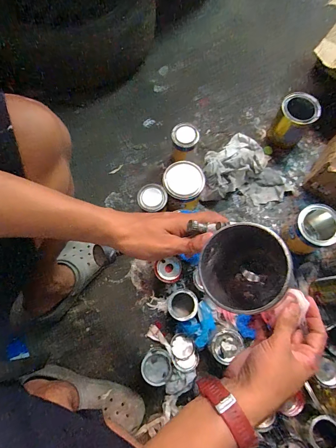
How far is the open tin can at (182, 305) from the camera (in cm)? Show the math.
Edges: (183, 289), (183, 321)
Physical size ≈ 8.4 cm
Size in pixels = 321 - 289 = 32 px
Focal length ≈ 280 px
Distance = focal length * physical size / size in pixels = 280 * 8.4 / 32 = 73.5 cm
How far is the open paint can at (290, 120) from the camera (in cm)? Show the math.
Edges: (308, 93), (280, 148)
Physical size ≈ 18.6 cm
Size in pixels = sqrt((308 - 280)^2 + (148 - 93)^2) = 62 px
Distance = focal length * physical size / size in pixels = 280 * 18.6 / 62 = 84.0 cm
